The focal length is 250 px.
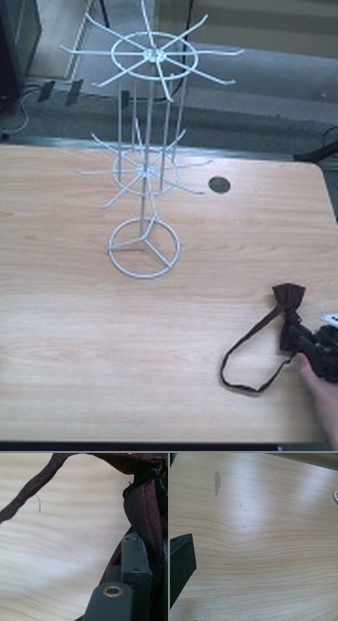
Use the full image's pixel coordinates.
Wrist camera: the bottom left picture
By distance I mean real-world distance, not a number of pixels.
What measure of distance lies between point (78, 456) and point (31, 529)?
0.062m

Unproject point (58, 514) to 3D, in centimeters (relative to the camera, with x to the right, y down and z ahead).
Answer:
(-1.6, -1.4, 16.3)

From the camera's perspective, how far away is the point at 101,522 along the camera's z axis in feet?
0.496

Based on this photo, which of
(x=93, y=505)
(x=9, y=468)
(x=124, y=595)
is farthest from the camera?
(x=9, y=468)

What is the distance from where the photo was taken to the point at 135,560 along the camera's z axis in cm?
8.0

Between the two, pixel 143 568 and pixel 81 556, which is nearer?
pixel 143 568

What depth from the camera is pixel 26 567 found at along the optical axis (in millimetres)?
152

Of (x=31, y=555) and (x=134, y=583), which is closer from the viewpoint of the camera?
(x=134, y=583)

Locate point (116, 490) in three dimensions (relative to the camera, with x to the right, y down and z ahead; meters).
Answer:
(0.021, -0.030, 0.158)

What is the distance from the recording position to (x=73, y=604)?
0.437 feet

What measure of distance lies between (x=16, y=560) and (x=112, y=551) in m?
0.058

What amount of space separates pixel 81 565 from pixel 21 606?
39 millimetres

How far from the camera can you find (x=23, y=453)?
199 millimetres

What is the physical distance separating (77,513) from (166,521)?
72mm

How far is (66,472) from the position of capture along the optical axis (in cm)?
17.7

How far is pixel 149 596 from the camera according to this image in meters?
0.075

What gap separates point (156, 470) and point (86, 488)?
73mm

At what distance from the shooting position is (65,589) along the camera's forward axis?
5.45 inches

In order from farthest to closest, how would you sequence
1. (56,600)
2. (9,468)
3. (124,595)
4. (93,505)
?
1. (9,468)
2. (93,505)
3. (56,600)
4. (124,595)

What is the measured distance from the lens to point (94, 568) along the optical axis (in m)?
0.139

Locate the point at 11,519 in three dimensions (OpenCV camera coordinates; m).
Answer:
(-0.045, -0.011, 0.171)

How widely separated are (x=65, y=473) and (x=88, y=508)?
3.5cm
